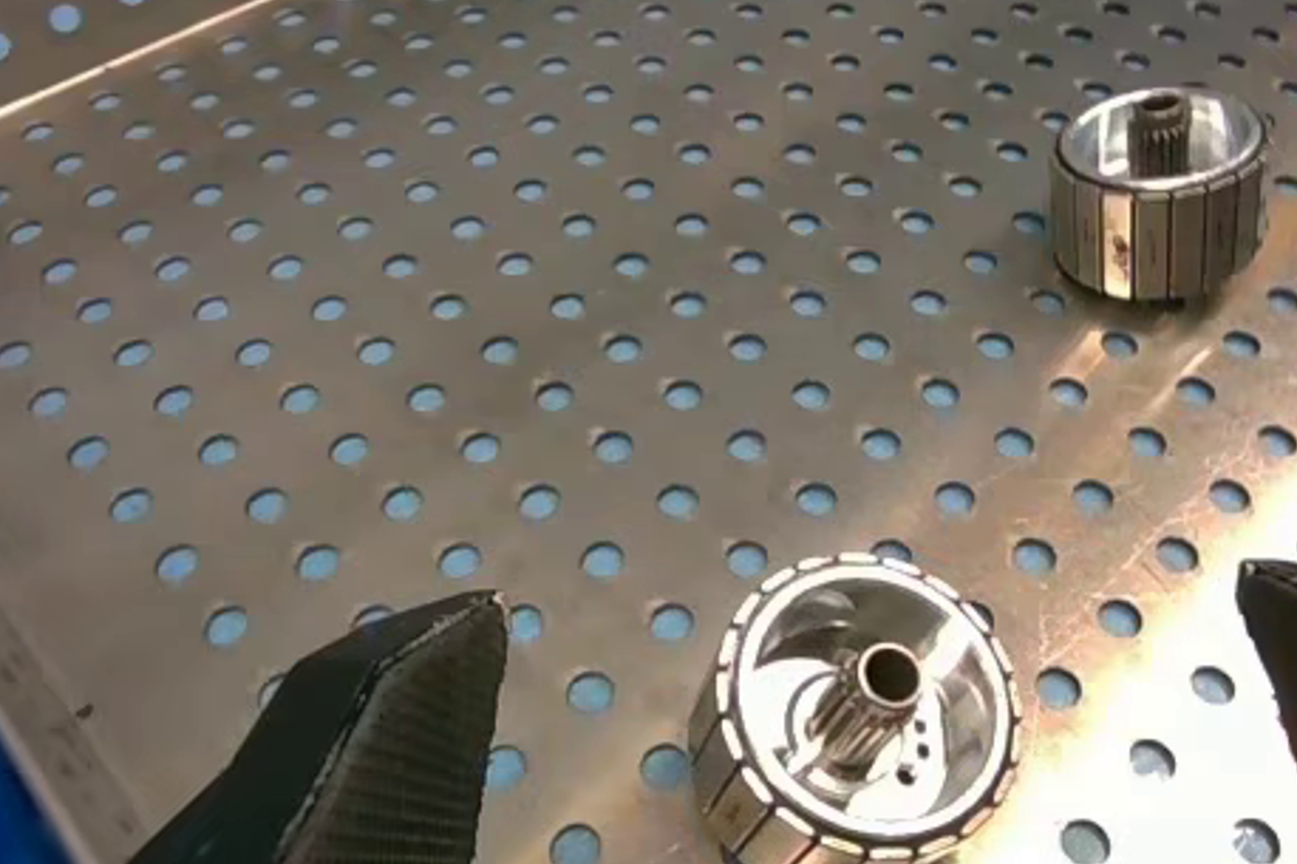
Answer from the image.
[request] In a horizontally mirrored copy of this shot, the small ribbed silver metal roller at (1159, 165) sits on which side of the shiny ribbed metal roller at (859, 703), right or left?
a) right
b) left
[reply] b
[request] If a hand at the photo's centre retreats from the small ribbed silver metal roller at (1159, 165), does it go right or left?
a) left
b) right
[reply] a
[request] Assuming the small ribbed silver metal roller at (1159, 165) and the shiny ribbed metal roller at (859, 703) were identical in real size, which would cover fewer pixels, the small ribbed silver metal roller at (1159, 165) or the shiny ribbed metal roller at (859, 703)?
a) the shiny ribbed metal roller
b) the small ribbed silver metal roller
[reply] b
